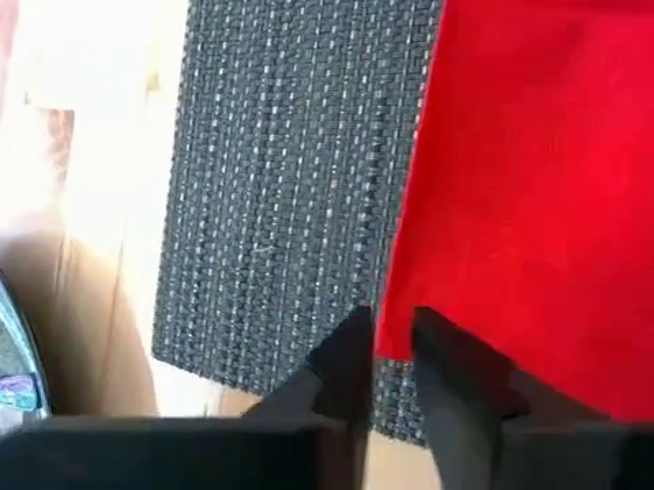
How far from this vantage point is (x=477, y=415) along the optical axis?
63mm

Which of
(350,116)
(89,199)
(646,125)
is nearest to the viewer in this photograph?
(646,125)

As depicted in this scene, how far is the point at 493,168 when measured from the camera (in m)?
0.12

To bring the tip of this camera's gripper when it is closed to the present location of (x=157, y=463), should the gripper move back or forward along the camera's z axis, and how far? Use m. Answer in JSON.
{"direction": "back", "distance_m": 0.072}

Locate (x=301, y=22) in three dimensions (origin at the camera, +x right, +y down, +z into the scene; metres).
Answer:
(-0.009, -0.081, 0.162)

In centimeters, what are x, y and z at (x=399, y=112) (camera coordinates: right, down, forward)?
(2.4, -4.4, 14.4)

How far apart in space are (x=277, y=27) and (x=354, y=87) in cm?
4.2

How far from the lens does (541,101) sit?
4.47 inches

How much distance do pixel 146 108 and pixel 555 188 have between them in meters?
0.17

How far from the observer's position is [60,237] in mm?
230

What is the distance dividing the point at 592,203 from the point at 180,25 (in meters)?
0.17

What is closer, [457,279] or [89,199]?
[457,279]

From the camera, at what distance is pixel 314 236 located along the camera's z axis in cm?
16.0

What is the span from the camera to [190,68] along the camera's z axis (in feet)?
0.61

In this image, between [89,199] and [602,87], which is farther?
[89,199]

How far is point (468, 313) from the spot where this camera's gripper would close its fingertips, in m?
0.03

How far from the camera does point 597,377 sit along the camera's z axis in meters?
0.11

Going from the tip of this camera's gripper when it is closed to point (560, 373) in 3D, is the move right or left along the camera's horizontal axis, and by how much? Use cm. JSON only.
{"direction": "right", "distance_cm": 4.5}

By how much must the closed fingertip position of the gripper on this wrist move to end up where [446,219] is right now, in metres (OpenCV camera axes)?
(0.018, -0.027, 0.017)

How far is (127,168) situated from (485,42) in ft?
0.53

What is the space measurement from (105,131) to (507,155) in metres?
0.18

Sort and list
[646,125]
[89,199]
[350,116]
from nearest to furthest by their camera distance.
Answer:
1. [646,125]
2. [350,116]
3. [89,199]

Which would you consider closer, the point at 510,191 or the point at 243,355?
the point at 510,191

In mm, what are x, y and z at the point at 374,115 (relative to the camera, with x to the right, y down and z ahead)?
(16, -44, 148)

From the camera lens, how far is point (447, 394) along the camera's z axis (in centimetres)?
7.6

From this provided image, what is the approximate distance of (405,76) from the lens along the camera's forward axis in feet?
0.47

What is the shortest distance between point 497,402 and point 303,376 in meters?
0.03
